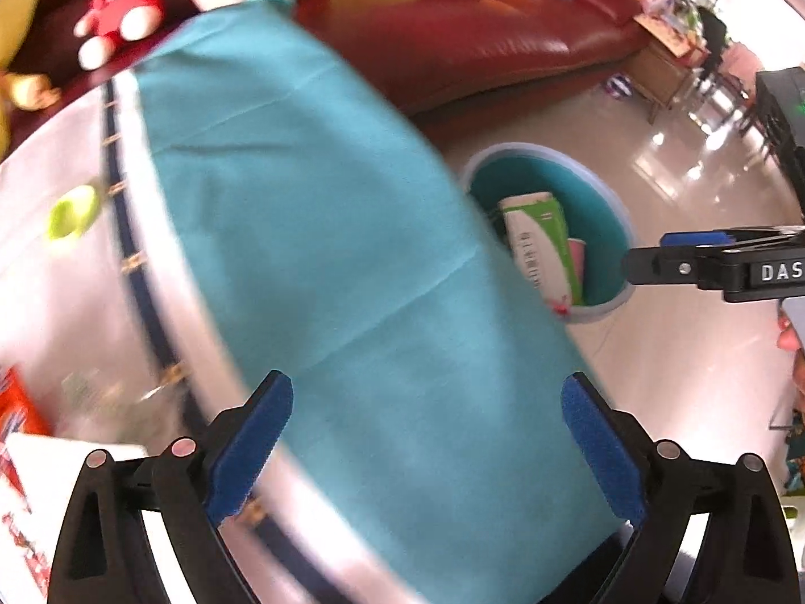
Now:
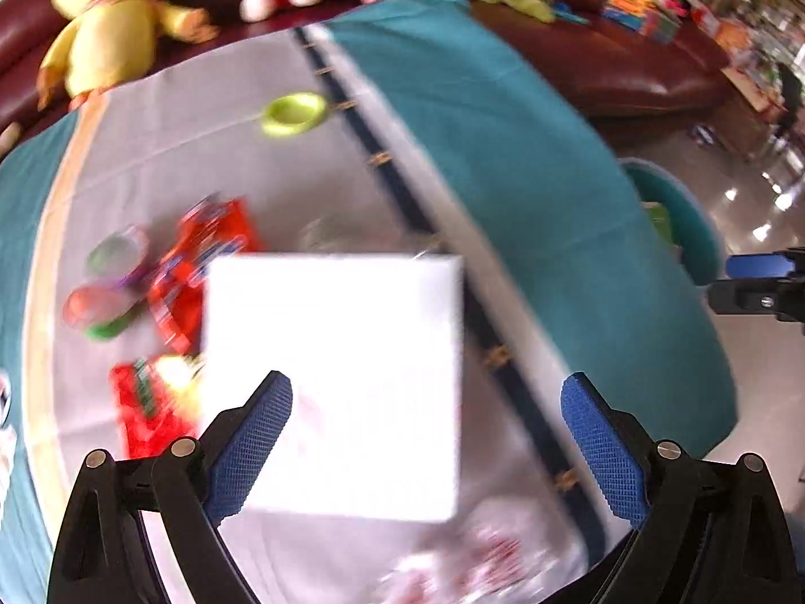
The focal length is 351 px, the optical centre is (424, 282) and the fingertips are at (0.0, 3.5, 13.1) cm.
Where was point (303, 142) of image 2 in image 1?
[77, 254]
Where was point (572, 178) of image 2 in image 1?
[368, 226]
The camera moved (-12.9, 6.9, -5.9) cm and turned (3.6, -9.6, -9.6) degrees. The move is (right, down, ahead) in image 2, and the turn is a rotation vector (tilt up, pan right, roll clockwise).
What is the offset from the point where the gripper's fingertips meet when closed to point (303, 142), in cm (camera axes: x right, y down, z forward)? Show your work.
In image 1: (77, 254)
Lens distortion: too large to triangulate
Depth by eye: about 27.0 cm
Right of the camera: about -10.3 cm
Down from the camera: about -11.9 cm
From the fingertips = (right, down, depth) - fingertips = (-10.3, -11.9, 27.0) - (0.0, 3.5, 13.1) = (-10.3, -15.4, 13.9) cm
Is that point where the fingertips would close? no
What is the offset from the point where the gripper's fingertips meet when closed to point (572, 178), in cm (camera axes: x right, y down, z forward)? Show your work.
In image 1: (368, 226)
Lens distortion: too large to triangulate
Depth by eye: about 29.3 cm
Right of the camera: about 13.6 cm
Down from the camera: about -9.5 cm
From the fingertips = (right, down, depth) - fingertips = (13.6, -9.5, 29.3) - (0.0, 3.5, 13.1) = (13.6, -13.0, 16.2) cm
Is that point where the fingertips would close? no
